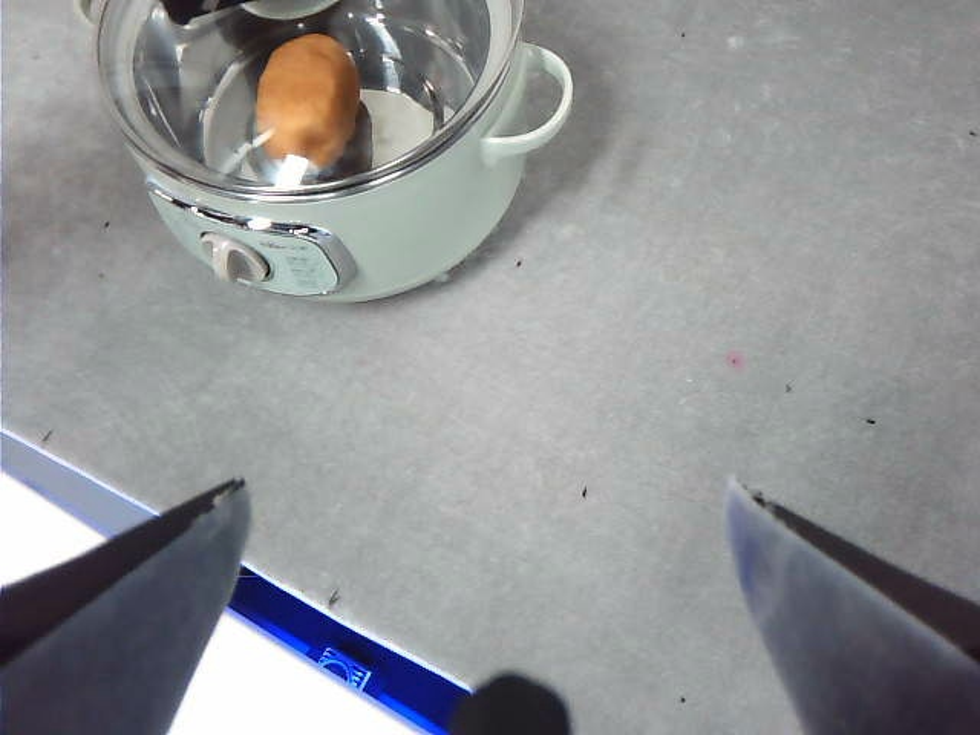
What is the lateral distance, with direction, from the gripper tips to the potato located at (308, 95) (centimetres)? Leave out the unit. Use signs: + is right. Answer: -11.2
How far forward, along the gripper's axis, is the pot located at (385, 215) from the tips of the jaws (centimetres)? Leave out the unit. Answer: 26.5
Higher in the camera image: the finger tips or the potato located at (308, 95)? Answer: the potato located at (308, 95)
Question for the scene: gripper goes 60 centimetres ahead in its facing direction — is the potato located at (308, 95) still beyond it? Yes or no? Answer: no
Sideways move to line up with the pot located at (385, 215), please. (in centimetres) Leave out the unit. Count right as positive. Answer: -6.3
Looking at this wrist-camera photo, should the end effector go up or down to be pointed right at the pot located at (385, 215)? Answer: up
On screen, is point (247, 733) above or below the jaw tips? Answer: below
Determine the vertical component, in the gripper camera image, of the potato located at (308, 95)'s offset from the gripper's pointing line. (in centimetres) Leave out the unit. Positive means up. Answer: +7.3
